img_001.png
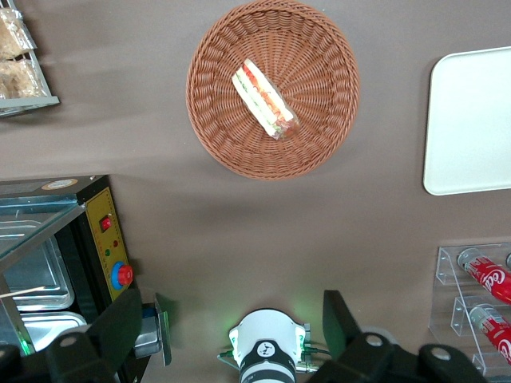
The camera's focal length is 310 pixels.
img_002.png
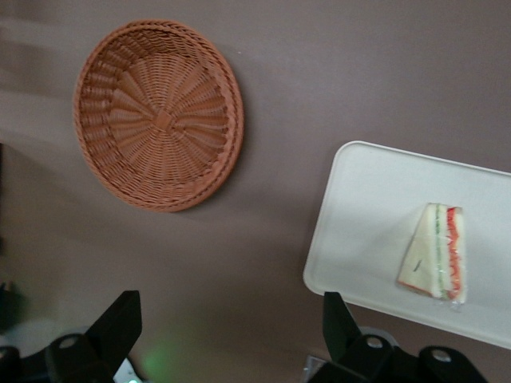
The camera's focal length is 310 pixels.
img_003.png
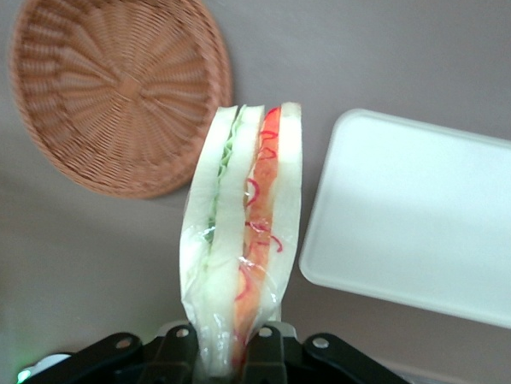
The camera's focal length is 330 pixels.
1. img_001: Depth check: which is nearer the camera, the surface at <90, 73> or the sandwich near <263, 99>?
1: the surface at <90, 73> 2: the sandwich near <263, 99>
2: the sandwich near <263, 99>
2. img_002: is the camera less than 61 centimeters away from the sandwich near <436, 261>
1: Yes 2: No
1: Yes
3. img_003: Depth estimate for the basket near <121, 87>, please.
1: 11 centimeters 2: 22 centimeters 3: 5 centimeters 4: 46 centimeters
4: 46 centimeters
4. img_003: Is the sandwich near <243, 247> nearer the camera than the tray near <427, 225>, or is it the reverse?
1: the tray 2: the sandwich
2: the sandwich
